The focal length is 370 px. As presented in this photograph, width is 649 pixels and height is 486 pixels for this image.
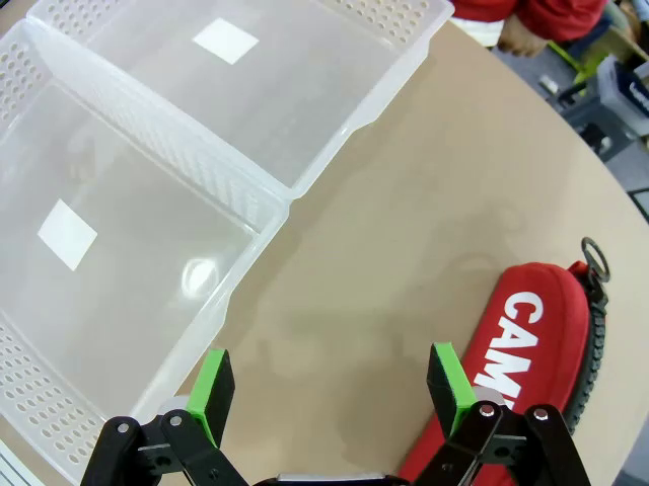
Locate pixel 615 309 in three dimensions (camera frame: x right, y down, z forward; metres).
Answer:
(0.313, 0.065, 0.305)

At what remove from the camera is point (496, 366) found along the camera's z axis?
0.24 m

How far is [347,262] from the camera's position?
266 mm

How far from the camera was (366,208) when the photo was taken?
27.4 centimetres

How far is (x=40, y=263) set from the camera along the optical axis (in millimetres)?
225

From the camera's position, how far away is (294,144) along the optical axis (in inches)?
10.65

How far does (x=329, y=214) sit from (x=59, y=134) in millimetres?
240

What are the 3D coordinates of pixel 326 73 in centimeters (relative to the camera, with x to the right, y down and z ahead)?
(0.0, -14.8, 28.5)

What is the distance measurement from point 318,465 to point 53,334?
22.5 cm

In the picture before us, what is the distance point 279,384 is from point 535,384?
0.584 ft

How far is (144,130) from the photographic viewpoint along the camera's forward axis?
22.3 centimetres

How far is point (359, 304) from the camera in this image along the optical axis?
0.862 feet

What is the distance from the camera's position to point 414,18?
0.26 m

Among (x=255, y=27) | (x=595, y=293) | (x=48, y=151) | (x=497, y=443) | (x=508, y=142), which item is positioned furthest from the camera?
(x=508, y=142)

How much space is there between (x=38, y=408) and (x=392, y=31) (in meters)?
0.41

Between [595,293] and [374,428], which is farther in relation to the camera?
[374,428]

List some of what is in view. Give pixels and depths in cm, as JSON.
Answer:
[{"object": "small basket", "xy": [334, 91], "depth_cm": 28.3}]

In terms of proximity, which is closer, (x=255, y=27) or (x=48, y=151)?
(x=48, y=151)
